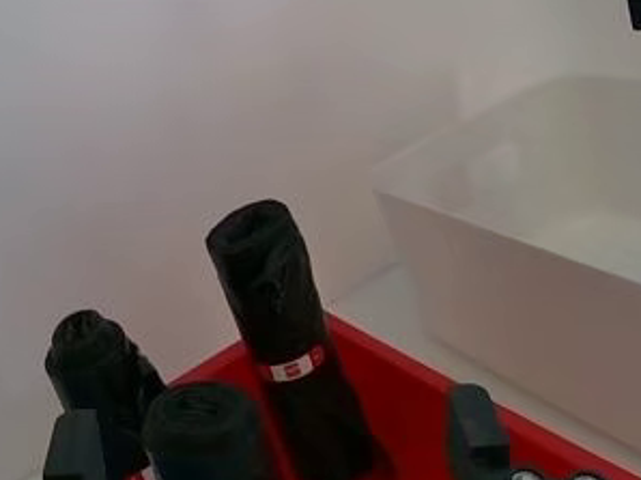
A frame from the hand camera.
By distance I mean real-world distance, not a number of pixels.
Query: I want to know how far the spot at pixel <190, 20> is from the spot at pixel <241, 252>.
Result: Approx. 199 mm
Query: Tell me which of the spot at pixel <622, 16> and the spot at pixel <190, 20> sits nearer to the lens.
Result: The spot at pixel <190, 20>
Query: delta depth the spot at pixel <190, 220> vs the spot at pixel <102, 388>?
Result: Approx. 204 mm
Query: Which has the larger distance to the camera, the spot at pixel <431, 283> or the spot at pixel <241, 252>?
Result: The spot at pixel <431, 283>
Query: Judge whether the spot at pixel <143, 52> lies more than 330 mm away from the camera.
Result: Yes
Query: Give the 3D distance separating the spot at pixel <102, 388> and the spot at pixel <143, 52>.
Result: Approx. 236 mm
